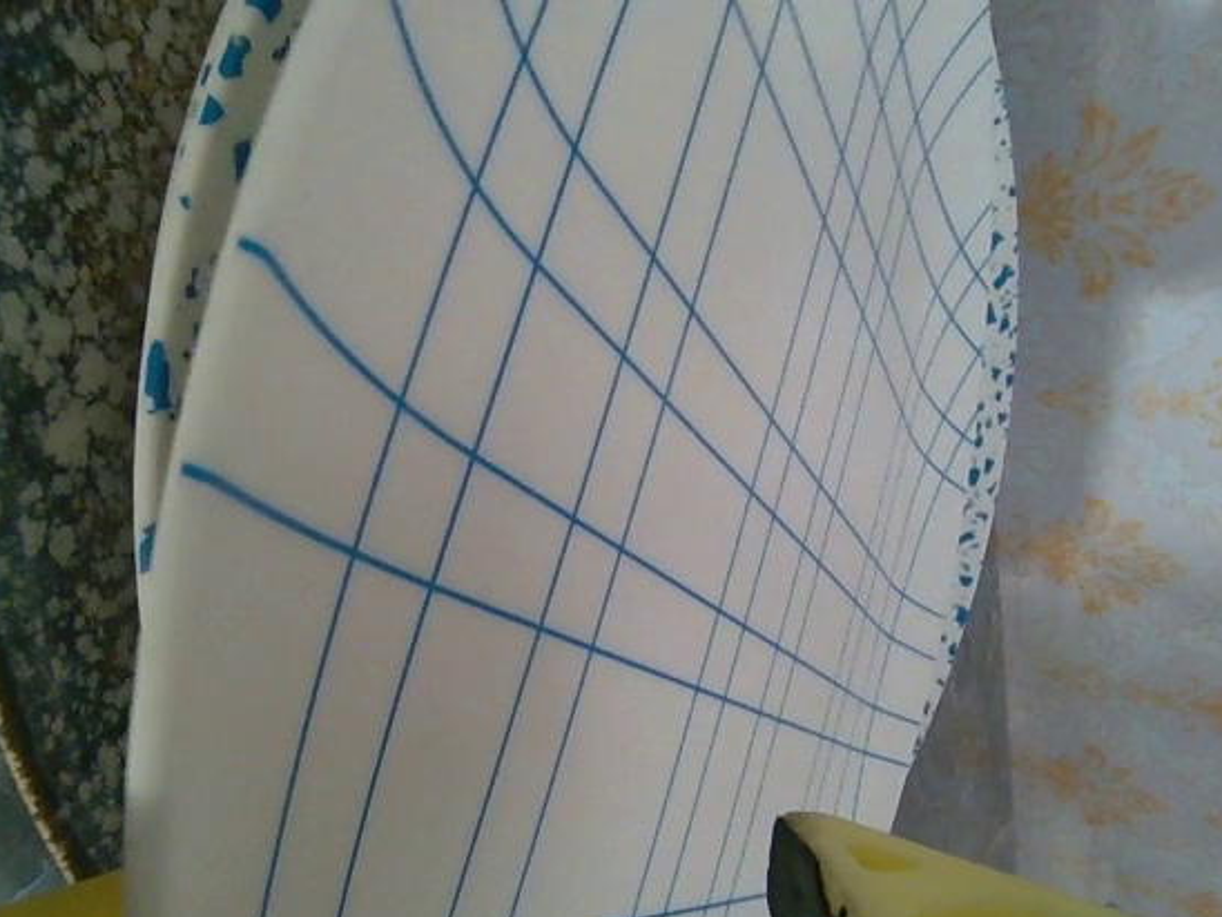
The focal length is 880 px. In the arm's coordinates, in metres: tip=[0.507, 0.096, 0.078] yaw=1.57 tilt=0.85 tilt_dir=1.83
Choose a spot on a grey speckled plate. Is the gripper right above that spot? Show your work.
Grey speckled plate: pixel (70, 90)
Spot straight below the gripper: (461, 814)
Error right in the picture: about -0.022 m
Error up in the picture: about 0.079 m
Picture right, in the arm's axes = (cos(yaw), sin(yaw)) = (cos(1.57), sin(1.57)) = (0.001, 1.000)
Picture up, in the arm's axes = (-sin(yaw), cos(yaw)) = (-1.000, 0.001)
Move = error right * picture right + error up * picture up = -0.022 * (0.001, 1.000) + 0.079 * (-1.000, 0.001) = (-0.079, -0.022) m
Target = tip + move = (0.507, 0.096) + (-0.079, -0.022) = (0.428, 0.074) m
Distance to move = sqrt((-0.079)^2 + (-0.022)^2) = 0.082 m
Lined up (within 0.02 m)? 0.082 >= 0.02, so no
